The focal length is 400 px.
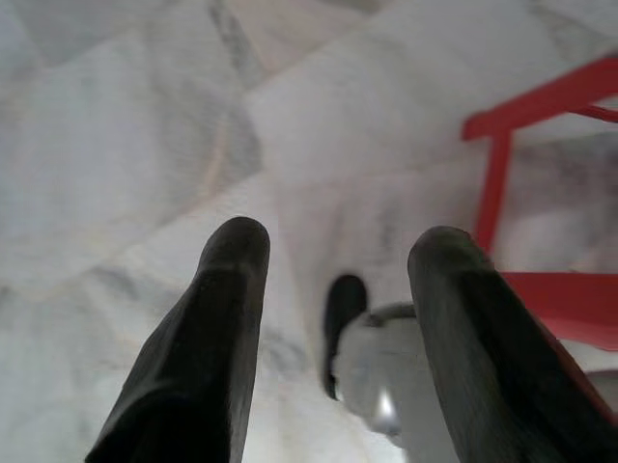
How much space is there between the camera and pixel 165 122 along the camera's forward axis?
0.662m

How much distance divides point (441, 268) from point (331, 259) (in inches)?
22.42

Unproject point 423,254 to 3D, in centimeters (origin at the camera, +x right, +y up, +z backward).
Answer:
(2.8, -0.5, -9.6)

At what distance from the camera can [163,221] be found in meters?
0.656

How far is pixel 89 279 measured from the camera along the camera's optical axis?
65.5 centimetres

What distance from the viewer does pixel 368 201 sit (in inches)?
25.79

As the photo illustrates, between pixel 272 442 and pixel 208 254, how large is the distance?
2.143 feet

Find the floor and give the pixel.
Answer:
[117, 125]

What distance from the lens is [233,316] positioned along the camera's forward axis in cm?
6.3

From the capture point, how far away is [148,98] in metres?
0.669

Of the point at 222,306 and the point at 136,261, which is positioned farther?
the point at 136,261

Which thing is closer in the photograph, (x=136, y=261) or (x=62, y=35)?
(x=136, y=261)

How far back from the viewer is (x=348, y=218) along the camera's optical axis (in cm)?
65.4

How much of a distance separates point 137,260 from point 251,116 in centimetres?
31.1

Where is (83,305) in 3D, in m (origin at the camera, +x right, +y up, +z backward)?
(-0.380, -0.122, -0.653)

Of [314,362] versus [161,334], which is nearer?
[161,334]

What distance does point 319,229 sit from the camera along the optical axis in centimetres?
65.3

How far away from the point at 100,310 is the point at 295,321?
0.328 m
